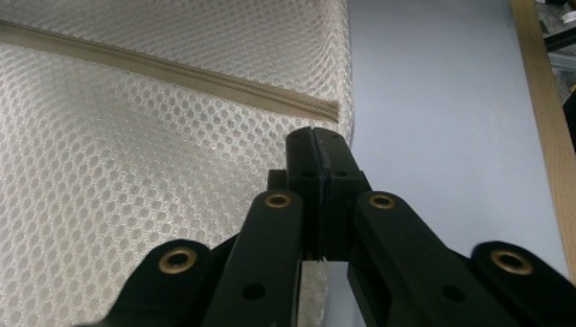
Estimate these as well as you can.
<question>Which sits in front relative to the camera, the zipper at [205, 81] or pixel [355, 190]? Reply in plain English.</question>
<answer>For the zipper at [205, 81] versus pixel [355, 190], closer to the camera is pixel [355, 190].</answer>
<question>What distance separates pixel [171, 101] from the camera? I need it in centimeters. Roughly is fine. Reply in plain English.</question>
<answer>Looking through the camera, pixel [171, 101] is about 12 centimeters away.</answer>
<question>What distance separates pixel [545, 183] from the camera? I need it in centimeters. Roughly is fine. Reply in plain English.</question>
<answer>Along the camera's viewing axis, pixel [545, 183] is 12 centimeters out.</answer>
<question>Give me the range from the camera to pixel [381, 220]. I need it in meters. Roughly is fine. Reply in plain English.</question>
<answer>Pixel [381, 220] is at a depth of 0.07 meters.</answer>
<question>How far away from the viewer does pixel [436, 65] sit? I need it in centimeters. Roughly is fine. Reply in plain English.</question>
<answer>In this image, the depth of pixel [436, 65] is roughly 14 centimeters.</answer>
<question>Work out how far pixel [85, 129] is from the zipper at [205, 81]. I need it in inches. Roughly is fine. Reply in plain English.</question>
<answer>The distance separating pixel [85, 129] and the zipper at [205, 81] is roughly 2 inches.</answer>
